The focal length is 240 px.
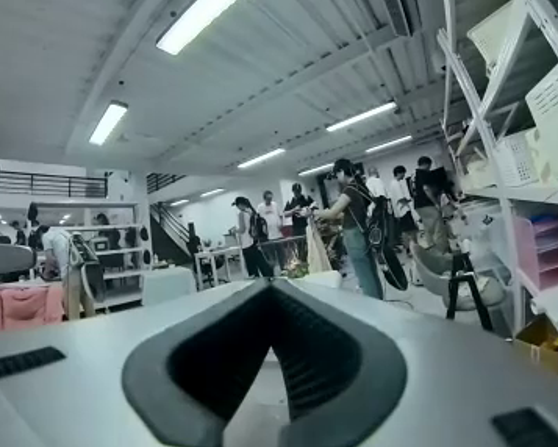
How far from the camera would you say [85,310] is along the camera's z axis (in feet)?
7.43

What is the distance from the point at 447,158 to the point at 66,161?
772.8cm

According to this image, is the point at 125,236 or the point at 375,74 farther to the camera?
the point at 125,236

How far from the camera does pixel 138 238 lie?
4100 mm

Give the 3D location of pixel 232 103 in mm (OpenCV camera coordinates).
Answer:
(-706, -1761, 3167)

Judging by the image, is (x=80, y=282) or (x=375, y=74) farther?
(x=375, y=74)

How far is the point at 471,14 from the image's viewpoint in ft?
2.19

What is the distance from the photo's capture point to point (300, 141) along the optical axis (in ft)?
14.60

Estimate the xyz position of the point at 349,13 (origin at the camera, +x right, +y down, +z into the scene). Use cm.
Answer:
(69.6, -191.9, 161.1)

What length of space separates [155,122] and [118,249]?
2.40m

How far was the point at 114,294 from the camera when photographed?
3.90m

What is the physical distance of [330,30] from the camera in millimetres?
1905

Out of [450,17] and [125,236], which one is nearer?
[450,17]

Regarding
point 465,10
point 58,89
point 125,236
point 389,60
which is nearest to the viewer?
point 465,10

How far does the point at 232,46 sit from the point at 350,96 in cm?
232.2

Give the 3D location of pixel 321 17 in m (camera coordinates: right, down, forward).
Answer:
(0.436, -1.945, 1.715)

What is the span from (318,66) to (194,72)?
1503 mm

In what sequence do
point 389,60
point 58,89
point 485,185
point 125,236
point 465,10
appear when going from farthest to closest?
point 125,236, point 389,60, point 58,89, point 485,185, point 465,10

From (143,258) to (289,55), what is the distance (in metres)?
4.18

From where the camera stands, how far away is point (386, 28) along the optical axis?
6.126 feet

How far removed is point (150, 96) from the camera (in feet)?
8.30

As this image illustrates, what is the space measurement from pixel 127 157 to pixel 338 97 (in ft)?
14.05

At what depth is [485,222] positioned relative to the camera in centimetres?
128.5
